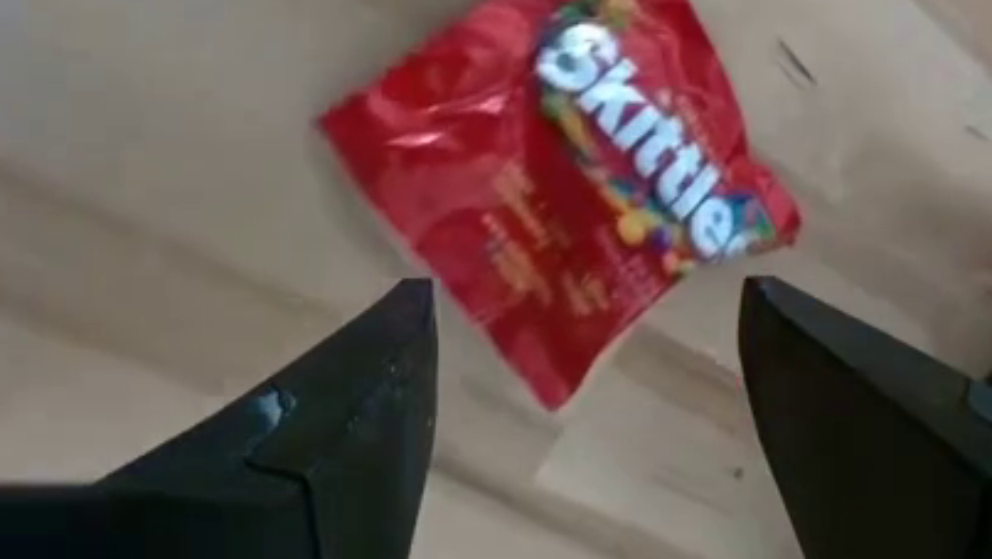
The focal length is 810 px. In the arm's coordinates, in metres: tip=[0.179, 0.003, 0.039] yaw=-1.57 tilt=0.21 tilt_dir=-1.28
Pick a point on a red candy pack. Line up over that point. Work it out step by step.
Red candy pack: at (542, 144)
Spot straight below the gripper: (548, 221)
Offset right in the picture ≈ 0.000 m
Offset up in the picture ≈ 0.014 m
Picture right, in the arm's axes = (cos(yaw), sin(yaw)) = (cos(-1.57), sin(-1.57)) = (0.001, -1.000)
Picture up, in the arm's axes = (-sin(yaw), cos(yaw)) = (1.000, 0.001)
Move = offset right × picture right + offset up × picture up = 0.000 × (0.001, -1.000) + 0.014 × (1.000, 0.001) = (0.014, 0.000) m
New position = tip + move = (0.179, 0.003) + (0.014, 0.000) = (0.193, 0.003) m
Length of the move = √(0.014² + 0.000²) = 0.014 m
Already lined up (within 0.02 m)? 0.014 < 0.02, so yes
